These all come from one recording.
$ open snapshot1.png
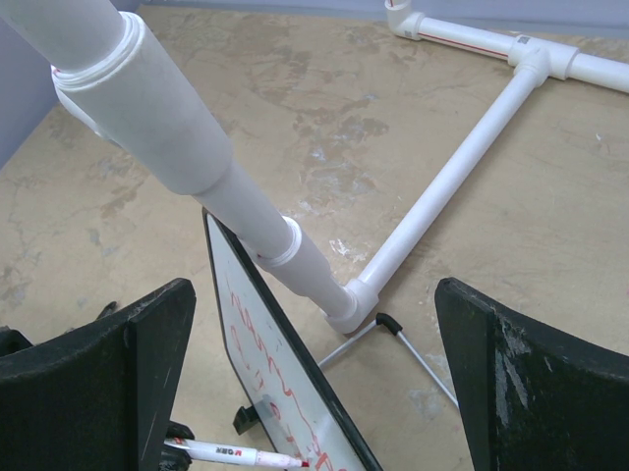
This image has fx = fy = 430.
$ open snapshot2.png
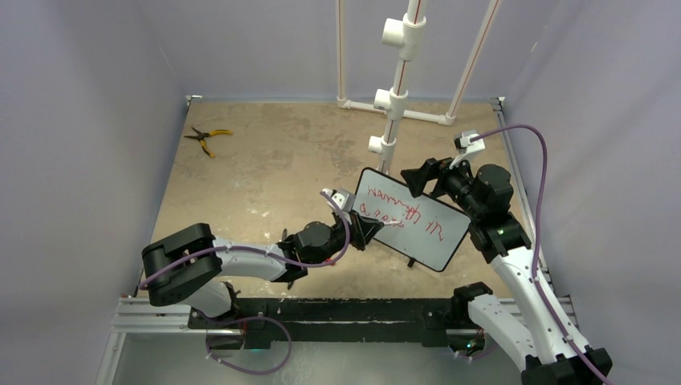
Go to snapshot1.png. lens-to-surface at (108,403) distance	8.8 cm
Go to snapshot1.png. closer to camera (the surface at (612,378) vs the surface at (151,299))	The surface at (612,378)
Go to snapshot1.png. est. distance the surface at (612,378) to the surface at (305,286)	22.9 cm
